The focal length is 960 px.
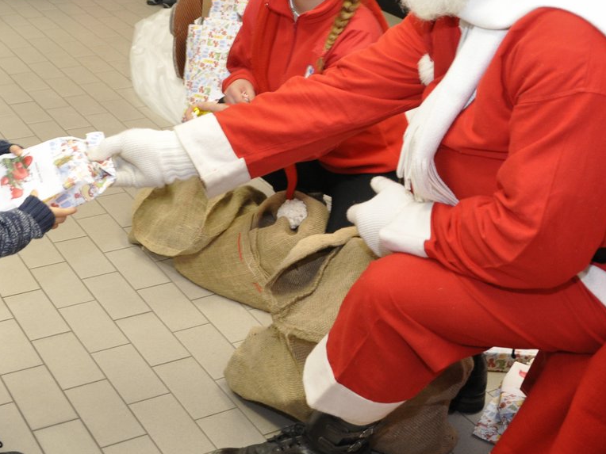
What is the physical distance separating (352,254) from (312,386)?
1.57ft

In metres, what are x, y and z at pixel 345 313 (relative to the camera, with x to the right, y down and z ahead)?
(0.09, 0.18, 2.01)

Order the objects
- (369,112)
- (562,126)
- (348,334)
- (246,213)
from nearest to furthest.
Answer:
(562,126) → (348,334) → (369,112) → (246,213)

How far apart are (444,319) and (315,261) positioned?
2.18 feet

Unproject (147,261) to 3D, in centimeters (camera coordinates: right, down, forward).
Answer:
(-52, 11, 318)

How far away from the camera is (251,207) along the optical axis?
3034 millimetres

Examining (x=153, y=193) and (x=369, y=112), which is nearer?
(x=369, y=112)

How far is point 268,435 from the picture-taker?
98.2 inches

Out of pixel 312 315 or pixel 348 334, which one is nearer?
pixel 348 334

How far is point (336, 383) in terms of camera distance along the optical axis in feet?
6.67

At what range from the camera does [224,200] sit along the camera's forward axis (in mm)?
3021

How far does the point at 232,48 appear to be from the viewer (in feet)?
10.6

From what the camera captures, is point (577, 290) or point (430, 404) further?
point (430, 404)

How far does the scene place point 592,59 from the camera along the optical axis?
1.69 m

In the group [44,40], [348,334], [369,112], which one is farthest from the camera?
[44,40]

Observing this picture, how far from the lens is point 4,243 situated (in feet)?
6.13

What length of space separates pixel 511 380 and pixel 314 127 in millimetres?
895

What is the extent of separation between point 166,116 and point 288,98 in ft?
6.54

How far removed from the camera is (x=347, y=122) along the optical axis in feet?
7.76

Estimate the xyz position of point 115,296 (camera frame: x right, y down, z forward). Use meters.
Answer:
(-0.59, 0.22, 2.98)

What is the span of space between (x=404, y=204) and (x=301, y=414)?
27.6 inches

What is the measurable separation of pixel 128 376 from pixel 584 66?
1527 mm

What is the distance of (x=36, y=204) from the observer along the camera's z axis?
6.44 ft
